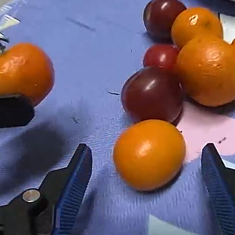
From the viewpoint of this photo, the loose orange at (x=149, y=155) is 11.7 cm away.
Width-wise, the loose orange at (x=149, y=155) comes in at 3.9 cm.
